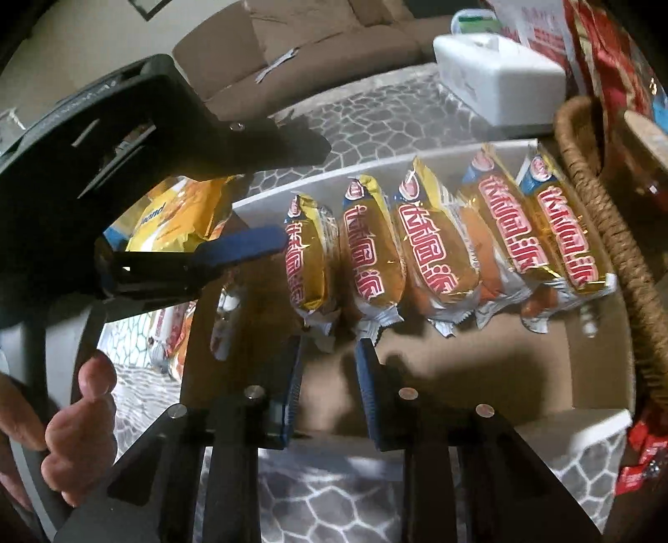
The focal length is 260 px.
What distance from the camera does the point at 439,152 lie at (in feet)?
0.456

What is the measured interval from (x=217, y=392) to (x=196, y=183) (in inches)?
9.98

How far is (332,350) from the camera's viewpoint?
17.8cm

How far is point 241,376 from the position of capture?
7.45 inches

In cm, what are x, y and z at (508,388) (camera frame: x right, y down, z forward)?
(11.0, 6.7, 11.7)

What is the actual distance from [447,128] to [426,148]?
0.157 feet

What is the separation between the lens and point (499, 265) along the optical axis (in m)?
0.102

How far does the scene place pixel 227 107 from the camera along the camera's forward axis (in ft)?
2.769

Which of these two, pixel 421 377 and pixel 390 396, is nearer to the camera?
pixel 390 396

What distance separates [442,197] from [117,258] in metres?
0.178

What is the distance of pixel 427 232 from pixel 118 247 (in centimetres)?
45.7

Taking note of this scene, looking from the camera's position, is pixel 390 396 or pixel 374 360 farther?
pixel 374 360

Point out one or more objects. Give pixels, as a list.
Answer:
- white-walled cardboard box (585,435)
- white tissue box (501,79)

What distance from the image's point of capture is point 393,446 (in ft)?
0.203

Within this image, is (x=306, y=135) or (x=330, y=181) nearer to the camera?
(x=306, y=135)

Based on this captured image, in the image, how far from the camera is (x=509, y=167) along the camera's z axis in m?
0.125

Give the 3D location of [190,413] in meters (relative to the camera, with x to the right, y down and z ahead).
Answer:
(-0.044, 0.043, 0.065)

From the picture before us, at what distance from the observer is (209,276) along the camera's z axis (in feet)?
0.462
